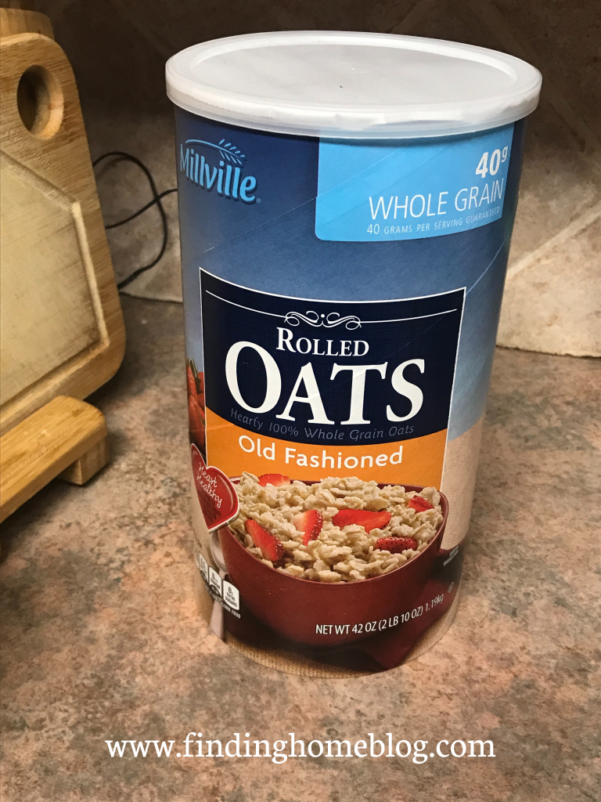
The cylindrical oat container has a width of 4.7 inches.
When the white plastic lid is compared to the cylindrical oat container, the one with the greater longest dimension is the cylindrical oat container.
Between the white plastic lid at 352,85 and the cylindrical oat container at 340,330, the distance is 3.6 inches.
